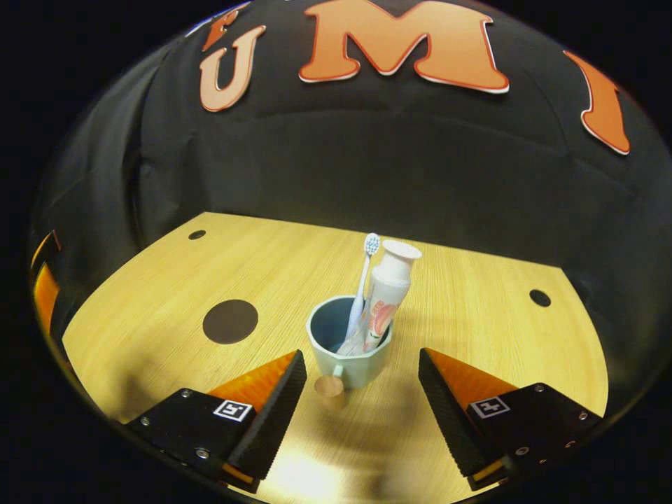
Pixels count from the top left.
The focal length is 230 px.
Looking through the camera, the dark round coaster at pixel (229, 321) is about 30 centimeters away.
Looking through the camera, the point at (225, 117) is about 42 centimeters away.
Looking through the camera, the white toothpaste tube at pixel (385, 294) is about 14 centimeters away.
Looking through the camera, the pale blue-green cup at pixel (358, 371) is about 17 centimeters away.
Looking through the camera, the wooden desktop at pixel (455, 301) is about 32 centimeters away.
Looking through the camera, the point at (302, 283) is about 37 centimeters away.
